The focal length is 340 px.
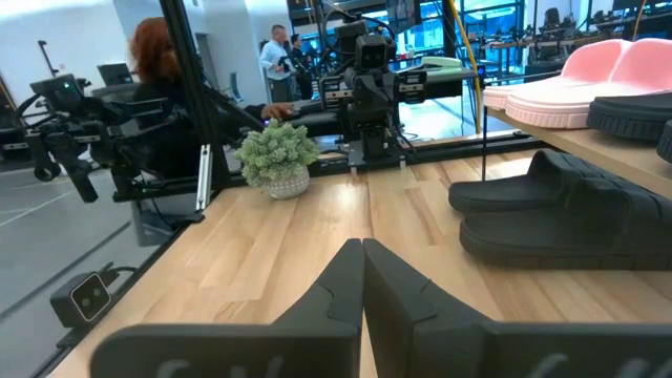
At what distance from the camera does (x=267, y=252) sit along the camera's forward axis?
0.498 metres

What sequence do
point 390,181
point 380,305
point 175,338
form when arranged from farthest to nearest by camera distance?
point 390,181 > point 380,305 > point 175,338

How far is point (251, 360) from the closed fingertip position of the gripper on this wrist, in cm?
7.6

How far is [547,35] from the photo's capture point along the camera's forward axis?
4.042m

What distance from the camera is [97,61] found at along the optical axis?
4047 mm

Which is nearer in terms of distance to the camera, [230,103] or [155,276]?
[155,276]

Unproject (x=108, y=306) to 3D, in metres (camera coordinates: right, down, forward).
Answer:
(-0.278, 0.143, 0.419)

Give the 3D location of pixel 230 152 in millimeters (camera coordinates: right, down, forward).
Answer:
(-244, -90, 812)

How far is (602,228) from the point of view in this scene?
1.209 feet

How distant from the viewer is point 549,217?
413mm

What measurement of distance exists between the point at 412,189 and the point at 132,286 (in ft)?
1.534

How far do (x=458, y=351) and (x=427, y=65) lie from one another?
43.86 inches

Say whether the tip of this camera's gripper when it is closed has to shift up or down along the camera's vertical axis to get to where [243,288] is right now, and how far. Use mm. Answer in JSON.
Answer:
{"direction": "down", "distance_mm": 103}

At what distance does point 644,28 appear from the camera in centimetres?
356.6

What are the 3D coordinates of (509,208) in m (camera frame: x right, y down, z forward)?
(0.236, 0.024, 0.454)

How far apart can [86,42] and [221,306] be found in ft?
16.001

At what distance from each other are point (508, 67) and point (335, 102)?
458.6 cm

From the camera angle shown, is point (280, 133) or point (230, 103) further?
point (230, 103)

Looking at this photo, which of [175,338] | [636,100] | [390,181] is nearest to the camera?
[175,338]

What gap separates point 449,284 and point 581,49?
0.354 metres

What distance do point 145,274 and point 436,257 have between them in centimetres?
40.6

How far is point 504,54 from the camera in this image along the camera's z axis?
429.9 centimetres

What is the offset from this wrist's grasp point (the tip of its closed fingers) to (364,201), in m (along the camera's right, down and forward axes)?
(0.046, 0.000, 0.502)

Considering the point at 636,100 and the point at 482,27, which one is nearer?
the point at 636,100

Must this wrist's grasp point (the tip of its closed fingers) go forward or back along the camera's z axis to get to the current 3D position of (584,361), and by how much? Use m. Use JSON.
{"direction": "back", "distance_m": 0.072}

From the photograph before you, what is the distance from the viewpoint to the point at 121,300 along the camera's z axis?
436 millimetres

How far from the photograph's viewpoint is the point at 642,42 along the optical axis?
34.9 cm
